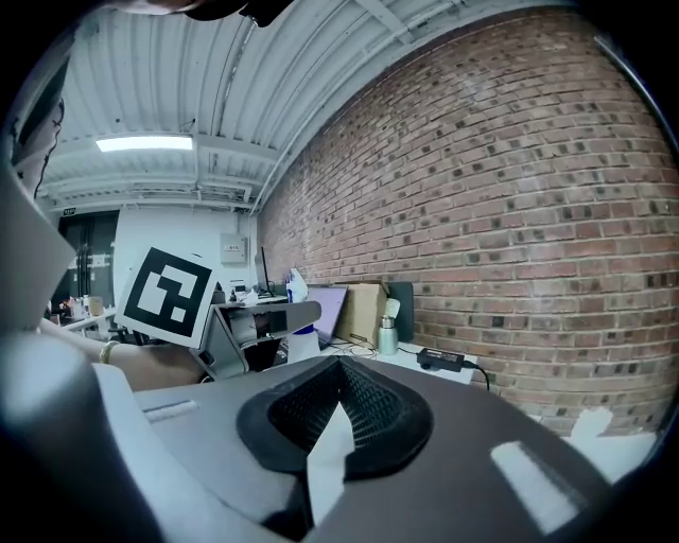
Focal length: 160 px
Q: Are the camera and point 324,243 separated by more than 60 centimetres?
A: Yes
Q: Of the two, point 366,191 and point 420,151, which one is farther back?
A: Point 366,191
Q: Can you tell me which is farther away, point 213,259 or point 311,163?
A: Point 213,259
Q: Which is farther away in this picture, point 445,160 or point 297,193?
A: Point 297,193
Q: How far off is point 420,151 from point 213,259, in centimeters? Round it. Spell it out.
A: Three hundred fifty-one centimetres
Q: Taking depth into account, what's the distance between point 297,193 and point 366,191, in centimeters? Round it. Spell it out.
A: Ninety-nine centimetres
